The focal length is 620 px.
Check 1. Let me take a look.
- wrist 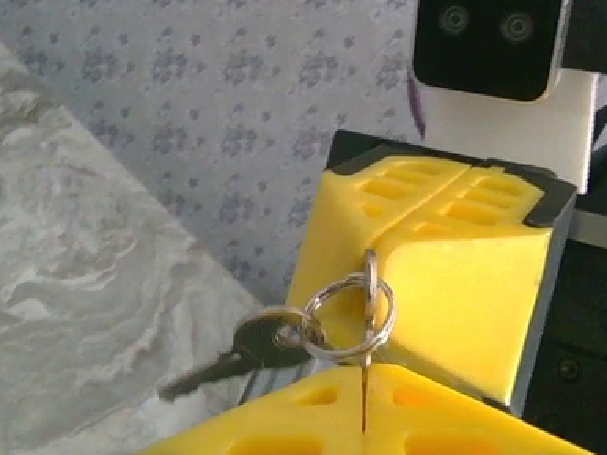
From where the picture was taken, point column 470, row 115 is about 0.18 metres away.
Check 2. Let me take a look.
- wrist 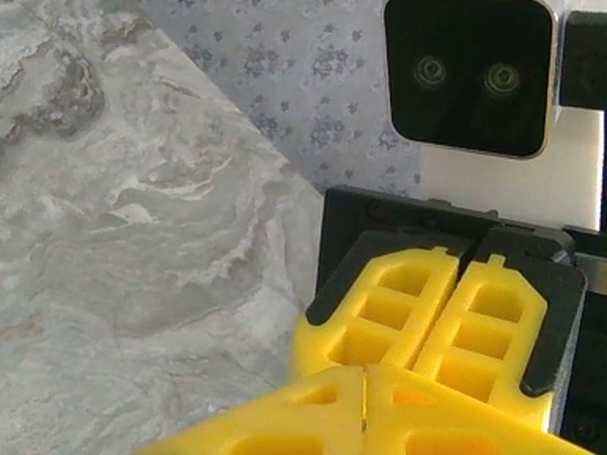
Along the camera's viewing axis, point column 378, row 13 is 0.66 metres out.
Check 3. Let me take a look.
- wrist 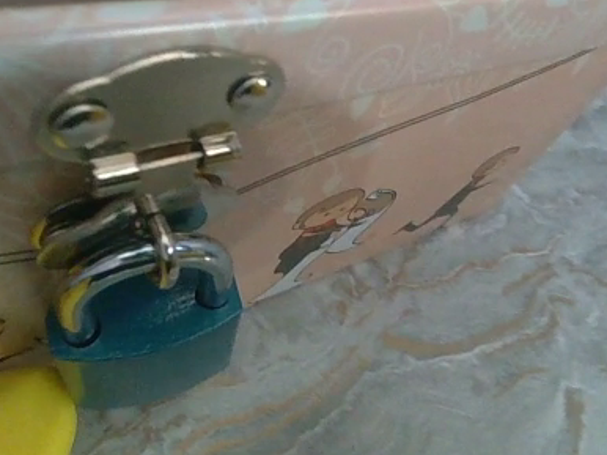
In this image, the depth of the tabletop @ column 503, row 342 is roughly 0.15 metres.
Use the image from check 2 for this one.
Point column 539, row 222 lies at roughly 0.17 metres from the camera.
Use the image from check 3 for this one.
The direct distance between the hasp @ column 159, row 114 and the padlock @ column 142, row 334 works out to 0.04 metres.
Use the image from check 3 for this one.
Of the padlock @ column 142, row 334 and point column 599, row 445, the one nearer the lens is the padlock @ column 142, row 334.
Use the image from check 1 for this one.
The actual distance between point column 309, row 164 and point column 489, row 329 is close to 0.62 metres.
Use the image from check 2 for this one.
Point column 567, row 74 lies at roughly 0.14 metres from the camera.
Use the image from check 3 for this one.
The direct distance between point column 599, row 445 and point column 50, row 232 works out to 0.13 metres.
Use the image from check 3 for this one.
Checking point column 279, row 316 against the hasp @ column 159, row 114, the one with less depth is the hasp @ column 159, row 114.
